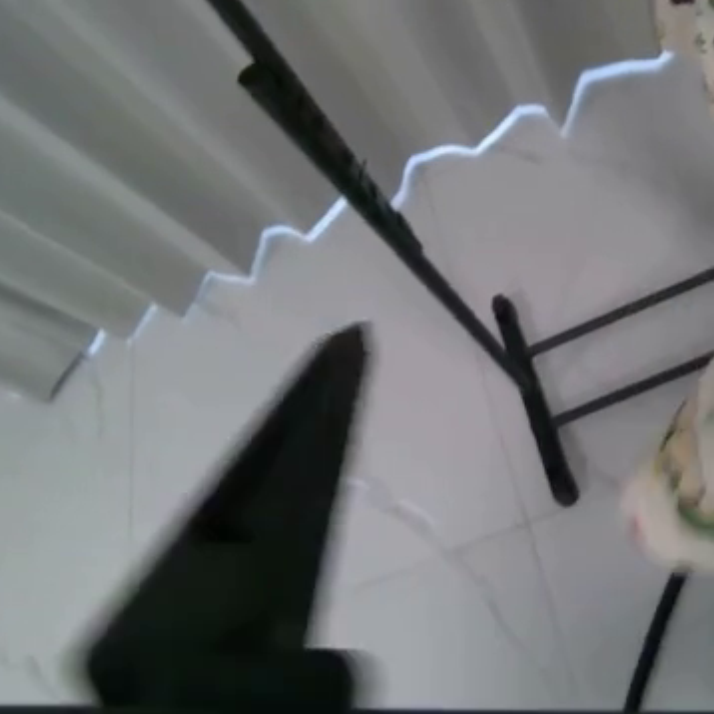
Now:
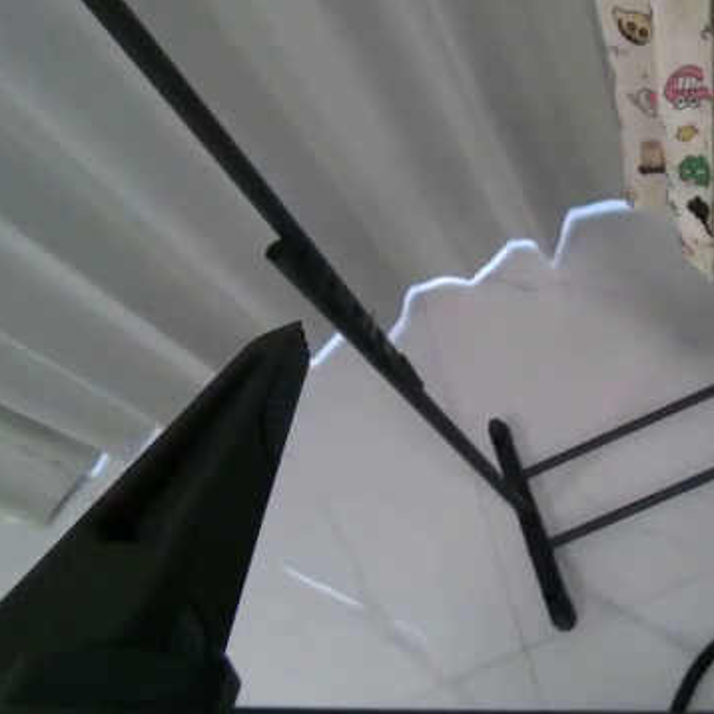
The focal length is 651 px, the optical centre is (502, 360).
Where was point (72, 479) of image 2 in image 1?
[71, 356]
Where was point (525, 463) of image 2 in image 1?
[529, 341]
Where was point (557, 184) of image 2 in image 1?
[570, 42]
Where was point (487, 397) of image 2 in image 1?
[491, 272]
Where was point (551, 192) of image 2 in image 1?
[563, 51]
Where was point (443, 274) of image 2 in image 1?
[446, 143]
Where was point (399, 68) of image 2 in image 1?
out of view
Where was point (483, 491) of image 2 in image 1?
[486, 366]
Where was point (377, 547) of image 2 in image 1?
[379, 424]
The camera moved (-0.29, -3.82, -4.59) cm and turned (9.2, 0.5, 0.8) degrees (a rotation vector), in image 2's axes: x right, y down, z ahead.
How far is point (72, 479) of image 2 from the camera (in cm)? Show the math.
In image 1: (71, 356)
Lens distortion: too large to triangulate
Estimated depth: about 154.5 cm
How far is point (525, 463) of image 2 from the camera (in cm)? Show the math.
In image 1: (529, 341)
Lens distortion: small
Corrected for the turn = (529, 341) rotated by (-9.2, -0.5, -0.8) degrees = (524, 446)
Parallax in y = 446 - 463 = -17 px
Pixels from centre = 446 - 360 = 86 px
Depth = (focal length * move down - pixels from centre * move ahead) / parallax = (651 * (-3.82) - 86 * (-4.59)) / (-17) = (-2486.82 - (-394.74)) / (-17) = -2092.08 / (-17) = 123.1 cm
